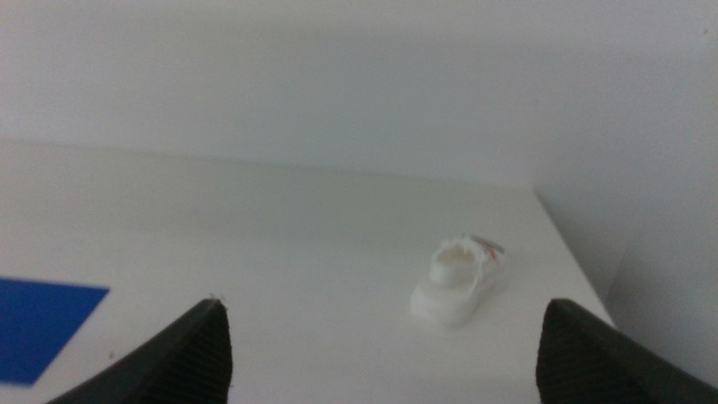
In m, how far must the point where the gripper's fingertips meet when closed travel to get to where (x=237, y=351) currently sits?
0.254

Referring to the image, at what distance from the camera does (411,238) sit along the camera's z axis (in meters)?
0.509

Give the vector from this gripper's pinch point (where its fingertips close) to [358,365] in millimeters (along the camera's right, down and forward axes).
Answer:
(-3, 78, 227)

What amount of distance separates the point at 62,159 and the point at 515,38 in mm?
549

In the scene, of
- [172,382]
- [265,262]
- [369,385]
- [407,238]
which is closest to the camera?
[172,382]

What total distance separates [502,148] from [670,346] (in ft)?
0.986

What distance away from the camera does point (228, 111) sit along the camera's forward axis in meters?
0.616

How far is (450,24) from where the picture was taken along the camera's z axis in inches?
22.09

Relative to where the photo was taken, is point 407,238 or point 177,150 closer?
point 407,238

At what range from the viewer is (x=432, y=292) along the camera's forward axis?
38.7cm

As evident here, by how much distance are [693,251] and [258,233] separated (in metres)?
0.477

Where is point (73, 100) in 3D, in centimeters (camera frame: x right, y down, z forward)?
(-33.8, -12.7, 62.0)

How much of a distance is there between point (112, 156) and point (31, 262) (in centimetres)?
23.3

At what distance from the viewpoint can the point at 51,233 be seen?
0.469 m

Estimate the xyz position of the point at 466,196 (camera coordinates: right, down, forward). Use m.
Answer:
(0.138, -0.009, 0.609)

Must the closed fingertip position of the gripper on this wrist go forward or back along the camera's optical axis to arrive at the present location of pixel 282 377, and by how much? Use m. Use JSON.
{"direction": "forward", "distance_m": 0.211}

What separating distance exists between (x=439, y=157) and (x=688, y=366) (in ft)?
1.186

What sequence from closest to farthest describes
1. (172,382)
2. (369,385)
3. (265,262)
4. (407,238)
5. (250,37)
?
(172,382), (369,385), (265,262), (407,238), (250,37)

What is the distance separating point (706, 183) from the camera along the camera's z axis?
0.553m

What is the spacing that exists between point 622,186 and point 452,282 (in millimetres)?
371

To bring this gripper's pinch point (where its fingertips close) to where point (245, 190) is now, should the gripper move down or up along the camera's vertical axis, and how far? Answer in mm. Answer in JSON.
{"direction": "up", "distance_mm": 48}

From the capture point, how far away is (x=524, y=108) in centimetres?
60.0

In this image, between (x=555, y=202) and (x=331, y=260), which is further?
(x=555, y=202)

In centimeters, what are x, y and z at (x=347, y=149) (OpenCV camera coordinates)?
(-0.5, -6.8, 63.2)

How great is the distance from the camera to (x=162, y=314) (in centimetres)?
37.7

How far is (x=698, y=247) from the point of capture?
56.0 cm
